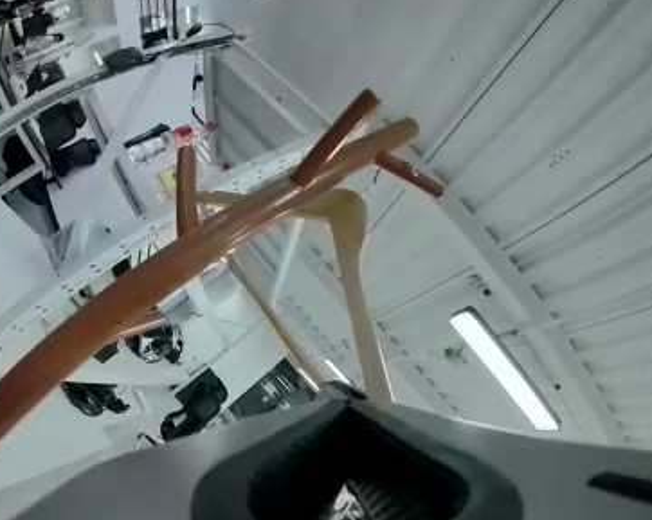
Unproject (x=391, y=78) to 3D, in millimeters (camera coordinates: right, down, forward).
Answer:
(360, -1051, 1381)

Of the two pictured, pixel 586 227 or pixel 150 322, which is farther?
pixel 586 227

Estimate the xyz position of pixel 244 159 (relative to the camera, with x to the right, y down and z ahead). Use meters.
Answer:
(-0.322, -0.394, 1.021)

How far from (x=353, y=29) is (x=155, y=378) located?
7.143 ft

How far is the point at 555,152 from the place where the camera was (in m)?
0.95

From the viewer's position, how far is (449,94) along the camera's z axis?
3.929ft

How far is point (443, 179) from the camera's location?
1.52 m

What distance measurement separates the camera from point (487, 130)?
1156 millimetres

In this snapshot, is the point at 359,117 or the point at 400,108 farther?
the point at 400,108

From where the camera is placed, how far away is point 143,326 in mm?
221

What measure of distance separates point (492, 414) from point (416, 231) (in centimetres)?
231.6

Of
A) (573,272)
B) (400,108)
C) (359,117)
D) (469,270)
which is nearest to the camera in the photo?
(359,117)

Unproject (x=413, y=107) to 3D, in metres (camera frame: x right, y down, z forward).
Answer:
(0.483, -0.880, 1.397)

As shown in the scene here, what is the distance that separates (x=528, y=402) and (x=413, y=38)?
2.31 m

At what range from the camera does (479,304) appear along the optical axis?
1.81 m

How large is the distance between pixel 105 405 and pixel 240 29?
175.9 centimetres

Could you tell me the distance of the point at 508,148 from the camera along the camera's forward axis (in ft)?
3.68

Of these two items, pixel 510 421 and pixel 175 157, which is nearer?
pixel 175 157

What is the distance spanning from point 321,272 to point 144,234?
9.200ft

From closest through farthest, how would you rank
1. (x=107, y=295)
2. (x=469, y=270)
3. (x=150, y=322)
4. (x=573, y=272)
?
(x=107, y=295) → (x=150, y=322) → (x=573, y=272) → (x=469, y=270)

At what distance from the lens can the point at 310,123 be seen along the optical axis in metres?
0.67

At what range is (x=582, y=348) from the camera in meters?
1.27

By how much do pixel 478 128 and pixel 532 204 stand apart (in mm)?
479
